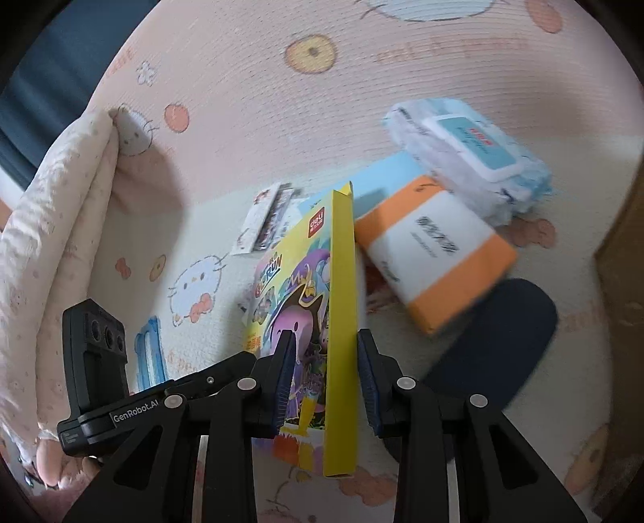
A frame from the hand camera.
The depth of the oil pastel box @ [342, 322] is 12 centimeters.
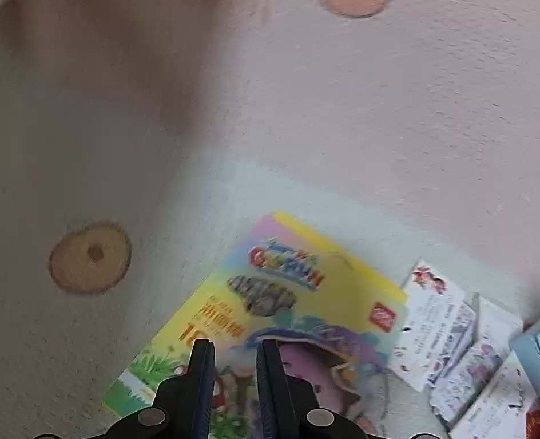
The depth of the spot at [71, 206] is 20 centimeters.
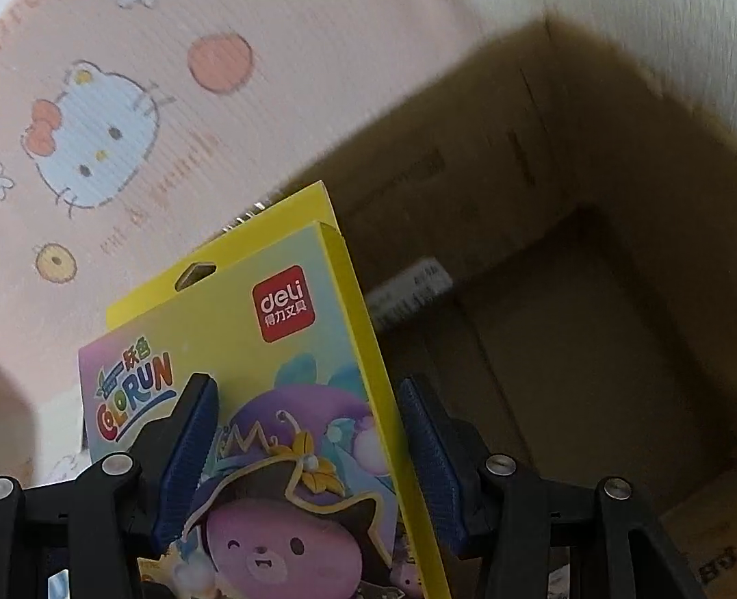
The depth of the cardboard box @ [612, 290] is 26 centimeters.
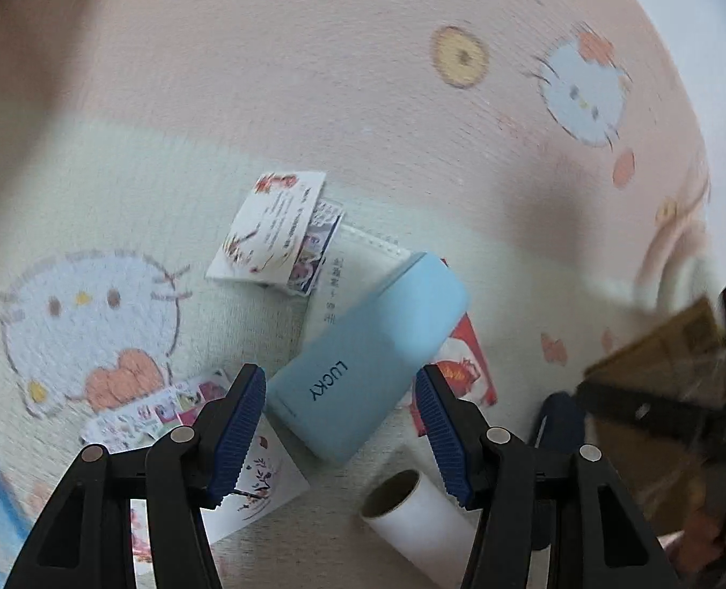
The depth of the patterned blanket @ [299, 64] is 21 centimeters.
